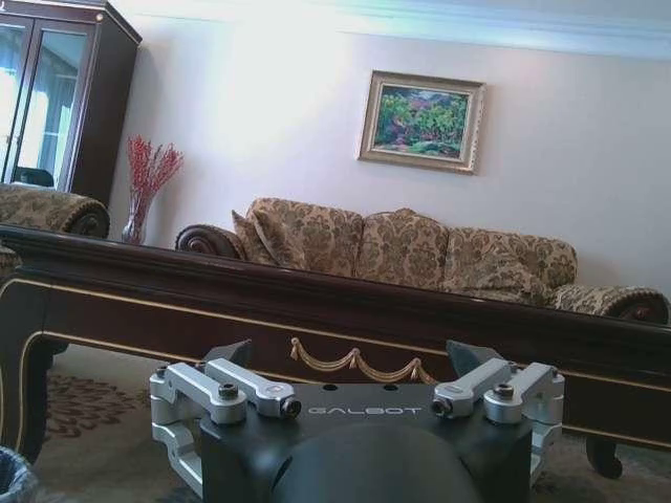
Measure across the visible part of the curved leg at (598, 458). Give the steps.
Physical size ~ 8.0 cm
Edges: (589, 461), (614, 454)
Apparent size = sqrt((614 - 589)**2 + (461 - 454)**2) = 26 px
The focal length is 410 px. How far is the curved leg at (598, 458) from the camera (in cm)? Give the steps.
Depth = focal length * physical size / apparent size = 410 * 8.0 / 26 = 126.2 cm
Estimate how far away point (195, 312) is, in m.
0.770
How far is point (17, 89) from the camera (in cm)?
270.5
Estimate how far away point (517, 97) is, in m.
2.810
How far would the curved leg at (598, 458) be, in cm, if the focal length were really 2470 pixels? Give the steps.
Depth = focal length * physical size / apparent size = 2470 * 8.0 / 26 = 760.0 cm
